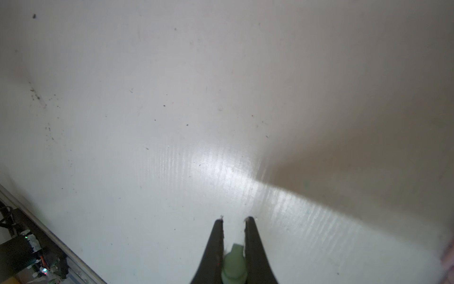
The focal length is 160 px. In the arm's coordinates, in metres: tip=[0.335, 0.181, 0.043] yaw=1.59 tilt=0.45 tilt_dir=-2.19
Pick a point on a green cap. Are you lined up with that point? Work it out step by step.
Green cap: pixel (237, 270)
Where the gripper would land: (247, 196)
Error right in the image ~ 0.014 m (measured in the arm's xy plane; from this camera angle, the point appears left of the landing spot)
Error up in the image ~ 0.010 m (measured in the arm's xy plane; from this camera angle, the point appears below the landing spot)
Image right, in the arm's axes = (cos(yaw), sin(yaw)) = (cos(1.59), sin(1.59)) = (-0.019, 1.000)
Image up, in the arm's axes = (-sin(yaw), cos(yaw)) = (-1.000, -0.019)
Move = error right * image right + error up * image up = 0.014 * (-0.019, 1.000) + 0.010 * (-1.000, -0.019) = (-0.010, 0.014) m
Goal = tip + move = (0.335, 0.181) + (-0.010, 0.014) = (0.325, 0.195) m
Length of the move = sqrt((-0.010)**2 + 0.014**2) = 0.017 m
Lined up (within 0.02 m)? 0.017 < 0.02, so yes
